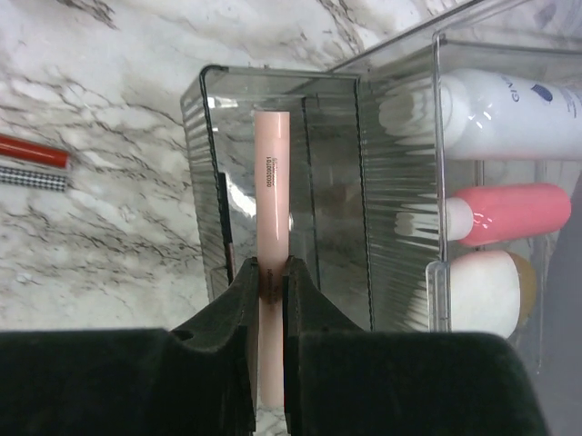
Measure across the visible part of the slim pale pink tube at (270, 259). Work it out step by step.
Real size ≈ 1.1 cm
Opposite edges: (258, 259), (286, 259)
Size in the image = 286 − 258 = 28 px
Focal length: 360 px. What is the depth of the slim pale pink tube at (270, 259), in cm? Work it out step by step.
Distance from the camera = focal length × real size / size in the image = 360 × 1.1 / 28 = 14.1 cm
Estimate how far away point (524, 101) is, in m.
0.17
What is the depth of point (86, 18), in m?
0.21
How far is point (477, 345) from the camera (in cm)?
3.2
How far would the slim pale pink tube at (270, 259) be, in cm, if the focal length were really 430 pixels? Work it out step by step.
Distance from the camera = focal length × real size / size in the image = 430 × 1.1 / 28 = 16.9 cm
